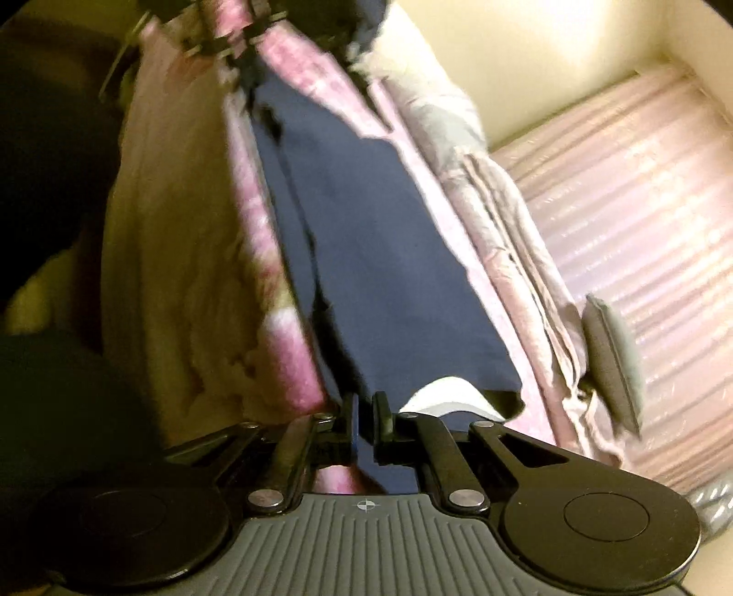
How far does the camera sit from the point at column 300, row 376 in centimetres? A rough figure will do. 14 centimeters.
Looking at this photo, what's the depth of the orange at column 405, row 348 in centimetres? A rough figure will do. I'd need a view that shows the orange, and this one doesn't.
How long would a straight line from the point at column 267, row 278 to the point at column 289, row 445 be in centimetres? A rough figure will do. 10 centimeters.
